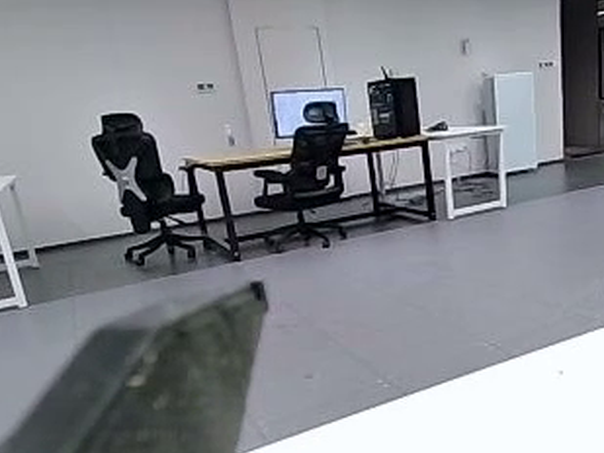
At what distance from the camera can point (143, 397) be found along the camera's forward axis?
0.069 m

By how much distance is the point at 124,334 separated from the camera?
0.249 ft

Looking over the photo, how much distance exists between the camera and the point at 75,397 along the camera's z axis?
0.067 meters

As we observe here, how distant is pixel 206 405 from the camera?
82mm

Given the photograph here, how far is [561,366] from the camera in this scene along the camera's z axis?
568 mm

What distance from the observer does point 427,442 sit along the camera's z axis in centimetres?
48.0

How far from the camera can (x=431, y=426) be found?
1.636 ft

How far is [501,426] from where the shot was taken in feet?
1.589

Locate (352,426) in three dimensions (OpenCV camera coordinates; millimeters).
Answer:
(45, 180, 519)

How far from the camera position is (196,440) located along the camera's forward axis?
0.078m
